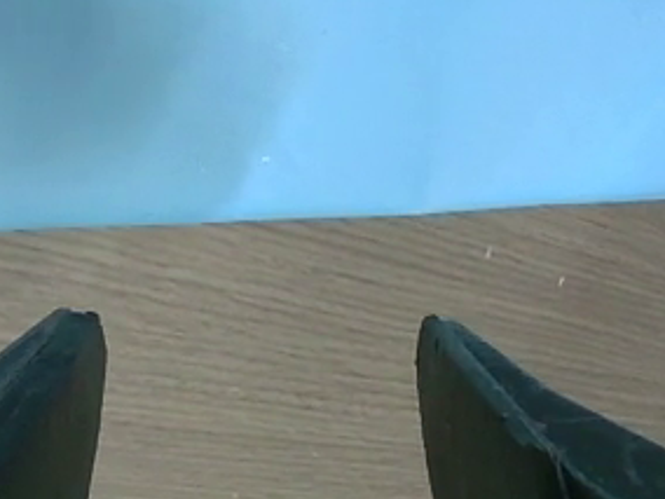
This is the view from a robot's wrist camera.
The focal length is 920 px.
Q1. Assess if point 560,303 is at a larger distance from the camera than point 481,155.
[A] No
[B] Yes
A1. B

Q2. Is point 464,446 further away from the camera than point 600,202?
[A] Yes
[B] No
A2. B

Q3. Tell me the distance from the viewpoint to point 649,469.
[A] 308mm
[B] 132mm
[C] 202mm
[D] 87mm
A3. D

